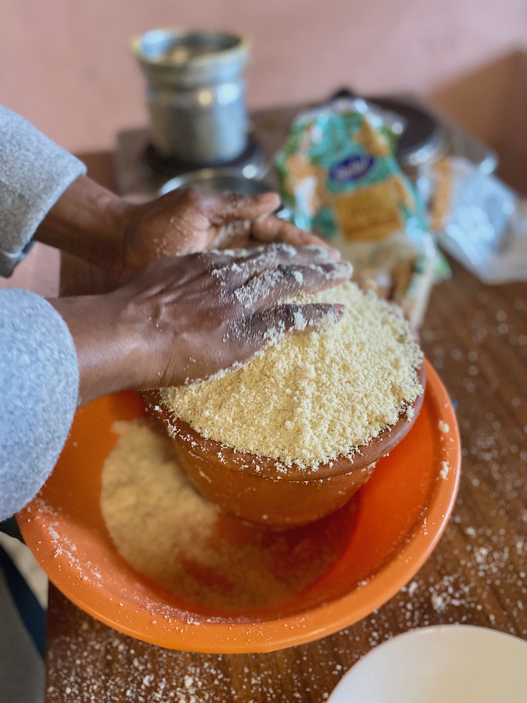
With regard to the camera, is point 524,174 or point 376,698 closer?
point 376,698

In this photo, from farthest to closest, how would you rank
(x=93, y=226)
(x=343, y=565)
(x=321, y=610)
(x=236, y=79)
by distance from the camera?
(x=236, y=79), (x=93, y=226), (x=343, y=565), (x=321, y=610)

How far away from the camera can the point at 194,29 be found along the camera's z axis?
1163mm

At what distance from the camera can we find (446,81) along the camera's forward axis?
1.66 meters

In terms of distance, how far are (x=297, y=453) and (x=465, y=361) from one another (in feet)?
1.67

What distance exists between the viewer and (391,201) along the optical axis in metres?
0.96

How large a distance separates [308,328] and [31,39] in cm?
132

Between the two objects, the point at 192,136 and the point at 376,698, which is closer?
the point at 376,698

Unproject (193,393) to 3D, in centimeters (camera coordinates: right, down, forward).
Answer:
(-6, 4, 47)

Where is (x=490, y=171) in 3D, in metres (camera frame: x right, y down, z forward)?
(0.58, -0.46, 1.30)

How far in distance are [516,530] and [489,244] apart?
0.81 metres

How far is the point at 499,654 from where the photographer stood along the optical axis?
1.47 feet

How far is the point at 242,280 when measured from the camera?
0.50 m

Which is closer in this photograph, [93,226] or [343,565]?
[343,565]

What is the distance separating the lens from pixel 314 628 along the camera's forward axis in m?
0.41

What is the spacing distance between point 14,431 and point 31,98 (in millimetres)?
1363

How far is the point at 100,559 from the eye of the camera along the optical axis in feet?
1.61

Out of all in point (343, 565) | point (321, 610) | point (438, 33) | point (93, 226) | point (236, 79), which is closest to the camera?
point (321, 610)

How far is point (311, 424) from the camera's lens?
44 centimetres

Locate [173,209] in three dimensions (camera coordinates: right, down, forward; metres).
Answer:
(-0.11, -0.17, 0.60)

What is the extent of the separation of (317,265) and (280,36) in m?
1.20

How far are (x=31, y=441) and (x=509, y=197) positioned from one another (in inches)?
52.3

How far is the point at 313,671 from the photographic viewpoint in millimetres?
494
